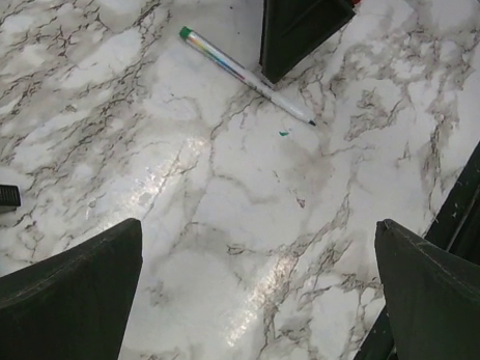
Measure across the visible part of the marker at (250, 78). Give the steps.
Actual size ≈ 13.8 cm
Edges: (180, 30), (315, 123)
Size in the image = √((315 − 180)² + (123 − 30)²) = 164 px
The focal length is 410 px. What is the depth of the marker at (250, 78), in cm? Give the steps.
Distance = focal length × actual size ÷ size in the image = 410 × 13.8 ÷ 164 = 34.5 cm
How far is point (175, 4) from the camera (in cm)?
34.2
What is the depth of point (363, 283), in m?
0.33
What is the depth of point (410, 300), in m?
0.11
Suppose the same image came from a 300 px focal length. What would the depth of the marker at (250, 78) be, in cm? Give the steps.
Distance = focal length × actual size ÷ size in the image = 300 × 13.8 ÷ 164 = 25.2 cm
